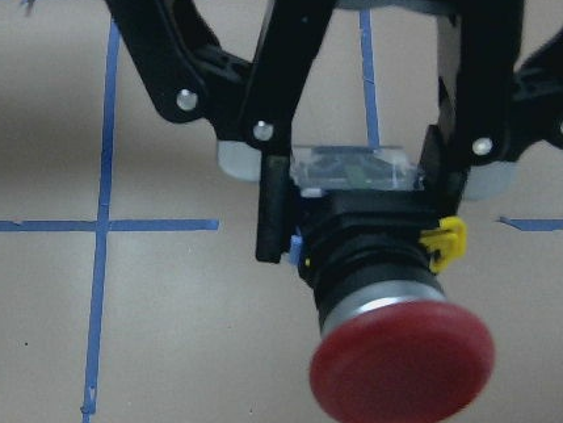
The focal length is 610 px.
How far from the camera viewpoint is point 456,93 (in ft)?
0.538

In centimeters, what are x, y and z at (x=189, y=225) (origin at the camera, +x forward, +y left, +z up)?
(52.1, 8.0, -1.2)

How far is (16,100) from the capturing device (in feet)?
1.832

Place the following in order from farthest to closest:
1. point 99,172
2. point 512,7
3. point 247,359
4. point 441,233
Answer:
point 99,172
point 247,359
point 441,233
point 512,7

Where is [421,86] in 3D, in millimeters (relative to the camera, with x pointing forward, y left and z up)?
(565, -127, 114)

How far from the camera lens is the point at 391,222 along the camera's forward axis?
18.2 cm

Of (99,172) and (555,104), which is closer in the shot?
(555,104)

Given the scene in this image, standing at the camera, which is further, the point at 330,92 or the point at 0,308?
the point at 330,92

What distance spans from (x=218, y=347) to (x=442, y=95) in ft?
1.175

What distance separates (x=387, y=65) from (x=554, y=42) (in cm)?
40.7

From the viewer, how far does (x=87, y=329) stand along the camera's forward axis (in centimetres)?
49.3

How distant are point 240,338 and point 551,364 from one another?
0.809ft

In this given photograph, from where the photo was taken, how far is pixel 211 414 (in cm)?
47.2

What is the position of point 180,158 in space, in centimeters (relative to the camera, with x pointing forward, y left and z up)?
(54.1, 9.1, 4.8)

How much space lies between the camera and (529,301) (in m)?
0.503

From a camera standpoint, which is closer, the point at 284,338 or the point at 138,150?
the point at 284,338

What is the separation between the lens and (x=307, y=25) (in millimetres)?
146

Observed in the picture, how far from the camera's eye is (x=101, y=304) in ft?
1.638

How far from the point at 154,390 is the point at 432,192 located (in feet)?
1.173

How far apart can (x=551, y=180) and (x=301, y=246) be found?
415 mm

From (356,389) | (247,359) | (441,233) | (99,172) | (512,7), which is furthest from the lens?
(99,172)

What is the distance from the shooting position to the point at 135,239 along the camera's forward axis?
0.517 meters

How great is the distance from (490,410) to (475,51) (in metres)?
0.393
